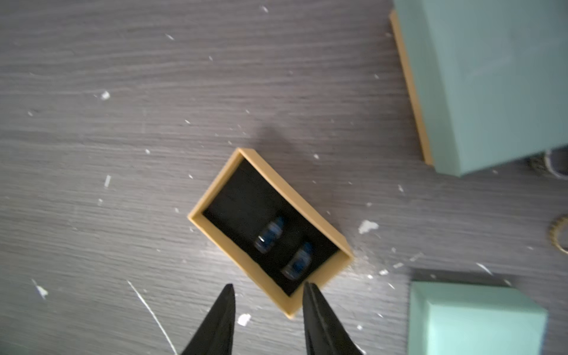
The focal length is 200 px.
Of the point at (112, 100) and the point at (64, 260), which sits deeper in the scene? Use a full sentence.
=> Out of the point at (112, 100) and the point at (64, 260), the one further from the camera is the point at (64, 260).
Of the open tan box @ (209, 198) and the mint box @ (486, 76), which sits deeper in the scene? Use a full sentence.
=> Out of the open tan box @ (209, 198) and the mint box @ (486, 76), the one further from the camera is the open tan box.
Of the point at (467, 166) and the point at (138, 30), which sits deeper in the scene? Use a full sentence.
=> Out of the point at (467, 166) and the point at (138, 30), the one further from the camera is the point at (138, 30).
Of the point at (427, 74) and the point at (115, 218), which sits deeper in the scene? Use a full sentence.
=> Out of the point at (427, 74) and the point at (115, 218), the one further from the camera is the point at (115, 218).
Find the distance between the open tan box @ (209, 198) and the point at (138, 30). In centimeters, please. Use a full sentence.
=> The point at (138, 30) lies at a distance from the open tan box @ (209, 198) of about 11 centimetres.
Quick check: how far is the point at (112, 100) from the mint box @ (486, 76)? In centimeters, please. Use a full sentence.
=> As the crow flies, the point at (112, 100) to the mint box @ (486, 76) is 21 centimetres.
Between the point at (467, 166) and the point at (115, 218), how far is it? In centimeters, please. Use a full sentence.
=> The point at (115, 218) and the point at (467, 166) sit about 22 centimetres from each other.
